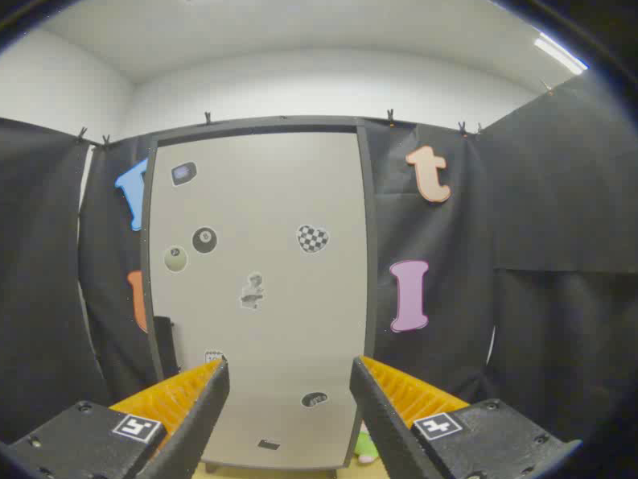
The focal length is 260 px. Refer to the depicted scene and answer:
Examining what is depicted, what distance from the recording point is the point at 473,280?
651 millimetres

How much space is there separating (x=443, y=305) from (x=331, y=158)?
0.580m

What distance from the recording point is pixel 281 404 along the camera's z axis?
250 mm

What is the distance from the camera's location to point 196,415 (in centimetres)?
7.0

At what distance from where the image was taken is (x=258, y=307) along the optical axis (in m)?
0.261

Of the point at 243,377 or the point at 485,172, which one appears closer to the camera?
the point at 243,377

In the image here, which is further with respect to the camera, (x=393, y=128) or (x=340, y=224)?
(x=393, y=128)

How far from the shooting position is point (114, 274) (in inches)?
25.06

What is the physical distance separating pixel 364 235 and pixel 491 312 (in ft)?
2.186

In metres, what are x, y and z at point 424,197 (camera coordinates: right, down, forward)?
(0.289, -0.133, 0.657)

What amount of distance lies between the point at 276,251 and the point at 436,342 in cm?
62.1

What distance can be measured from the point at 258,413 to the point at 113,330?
72.5cm

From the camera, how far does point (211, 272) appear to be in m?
0.260

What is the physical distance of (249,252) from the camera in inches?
10.51

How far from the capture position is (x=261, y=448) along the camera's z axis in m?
0.237

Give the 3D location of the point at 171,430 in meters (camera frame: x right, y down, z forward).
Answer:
(-0.049, 0.077, 0.054)

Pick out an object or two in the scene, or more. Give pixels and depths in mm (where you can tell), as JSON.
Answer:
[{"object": "shoe cabinet", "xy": [258, 305], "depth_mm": 262}, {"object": "black cloth wall", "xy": [1, 273]}]
